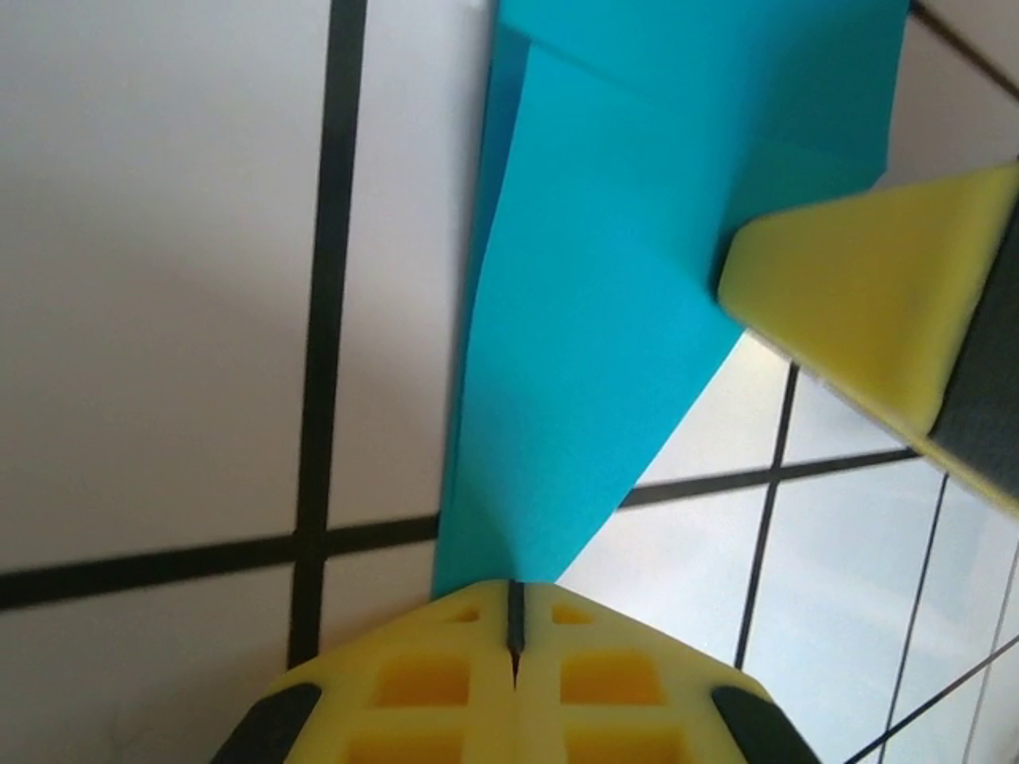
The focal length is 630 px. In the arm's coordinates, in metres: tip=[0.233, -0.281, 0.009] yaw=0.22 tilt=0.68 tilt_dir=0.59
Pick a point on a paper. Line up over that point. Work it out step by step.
Paper: pixel (656, 123)
Spot straight below the gripper: (505, 606)
Gap right in the image ~ 0.027 m
Gap up in the image ~ 0.071 m
Image right, in the arm's axes = (cos(yaw), sin(yaw)) = (cos(0.22), sin(0.22)) = (0.976, 0.218)
Image up, in the arm's axes = (-sin(yaw), cos(yaw)) = (-0.218, 0.976)
Move = gap right * image right + gap up * image up = 0.027 * (0.976, 0.218) + 0.071 * (-0.218, 0.976) = (0.011, 0.075) m
New position = tip + move = (0.233, -0.281) + (0.011, 0.075) = (0.244, -0.206) m
Distance to move = sqrt(0.011**2 + 0.075**2) = 0.076 m
Lined up already (within 0.02 m)? 0.076 >= 0.02, so no
